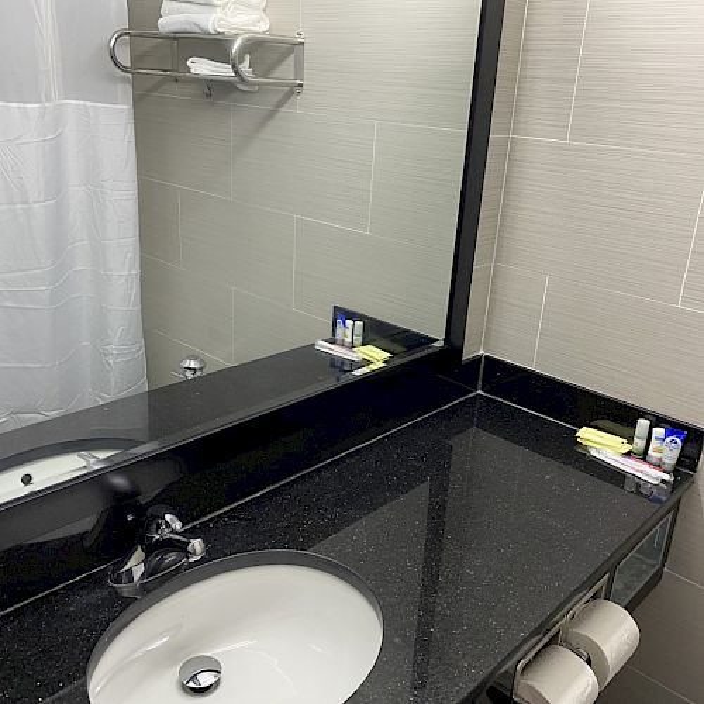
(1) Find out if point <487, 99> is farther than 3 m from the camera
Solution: No.
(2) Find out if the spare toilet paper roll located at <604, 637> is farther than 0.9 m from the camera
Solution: Yes.
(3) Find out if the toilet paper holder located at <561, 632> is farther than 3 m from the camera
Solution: No.
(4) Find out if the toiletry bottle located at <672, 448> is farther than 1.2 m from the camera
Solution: Yes.
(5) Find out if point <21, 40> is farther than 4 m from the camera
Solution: No.
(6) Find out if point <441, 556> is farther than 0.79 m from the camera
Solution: Yes.
